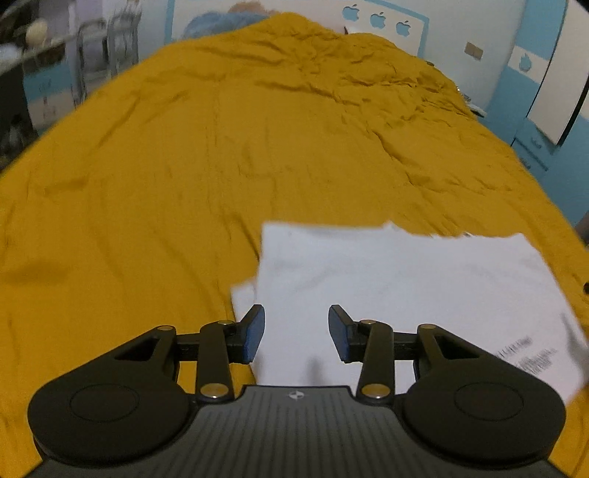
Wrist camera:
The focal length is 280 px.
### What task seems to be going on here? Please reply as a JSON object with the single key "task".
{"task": "folding or spreading out a white garment on a bed"}

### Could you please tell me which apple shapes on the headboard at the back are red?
None of them are red; the apple shapes on the headboard are blue.

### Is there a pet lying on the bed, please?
No, there isn't.

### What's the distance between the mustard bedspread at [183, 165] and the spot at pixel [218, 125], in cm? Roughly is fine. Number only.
16

